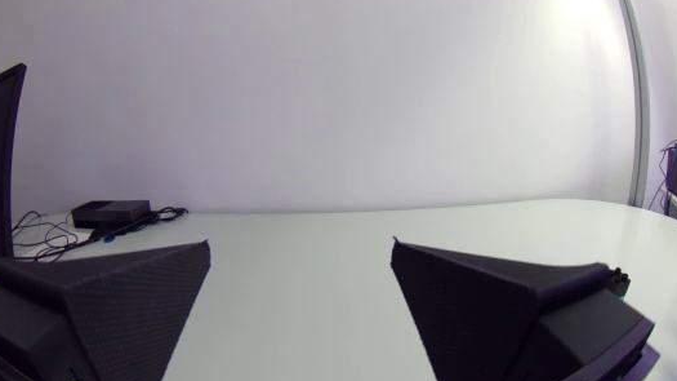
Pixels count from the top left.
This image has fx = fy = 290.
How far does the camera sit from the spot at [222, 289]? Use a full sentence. The estimated depth of the spot at [222, 289] from the camera is 41.9cm.
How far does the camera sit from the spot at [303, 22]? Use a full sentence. The estimated depth of the spot at [303, 22] from the camera is 67.6cm.
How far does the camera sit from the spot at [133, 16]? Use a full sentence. The estimated depth of the spot at [133, 16] from the camera is 61.1cm.
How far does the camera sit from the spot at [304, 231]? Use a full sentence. The estimated depth of the spot at [304, 231] from the camera is 66.1cm.
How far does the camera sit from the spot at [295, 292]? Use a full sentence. The estimated depth of the spot at [295, 292] from the camera is 42.4cm.
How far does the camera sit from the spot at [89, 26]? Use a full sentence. The estimated depth of the spot at [89, 26] from the camera is 59.0cm.
